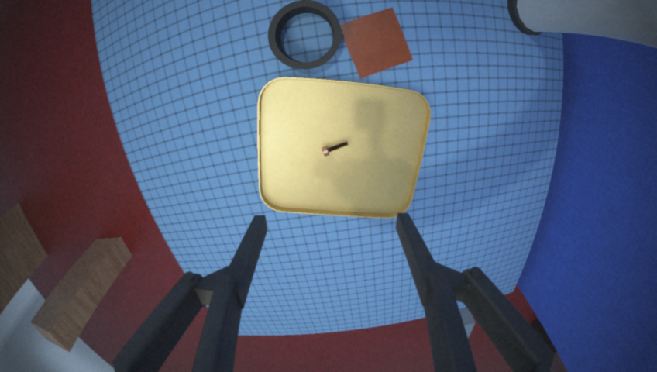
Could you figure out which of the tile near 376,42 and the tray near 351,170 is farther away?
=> The tray
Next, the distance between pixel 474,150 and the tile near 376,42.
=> ~10.1 inches
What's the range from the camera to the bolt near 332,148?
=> ~15.9 inches
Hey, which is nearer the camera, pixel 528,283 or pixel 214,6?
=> Pixel 214,6
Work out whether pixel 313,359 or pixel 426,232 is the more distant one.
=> Pixel 313,359
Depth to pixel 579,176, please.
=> ~15.1 inches
